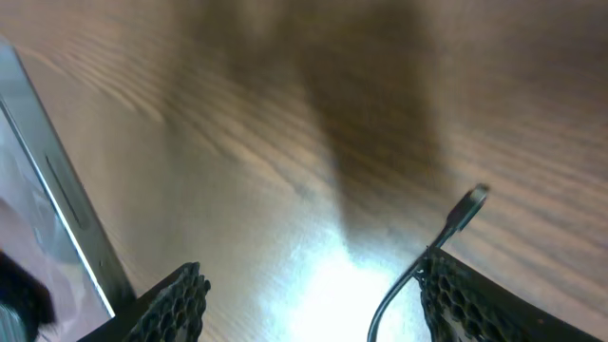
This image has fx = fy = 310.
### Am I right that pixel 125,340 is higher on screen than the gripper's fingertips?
no

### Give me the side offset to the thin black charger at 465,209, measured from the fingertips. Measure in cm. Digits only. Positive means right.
+11

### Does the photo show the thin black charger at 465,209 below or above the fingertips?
above

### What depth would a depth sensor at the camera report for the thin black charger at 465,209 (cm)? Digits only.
20

